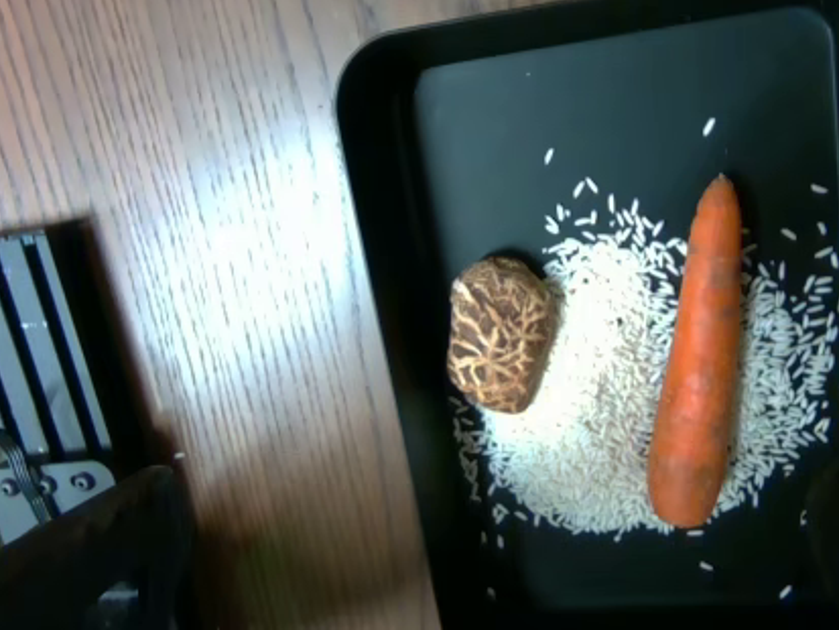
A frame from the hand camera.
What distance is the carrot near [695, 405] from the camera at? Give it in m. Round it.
0.25
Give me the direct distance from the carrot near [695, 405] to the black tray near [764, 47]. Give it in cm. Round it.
13
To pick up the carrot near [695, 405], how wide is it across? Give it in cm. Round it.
2
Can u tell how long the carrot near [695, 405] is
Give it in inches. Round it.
5
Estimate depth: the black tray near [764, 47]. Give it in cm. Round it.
24
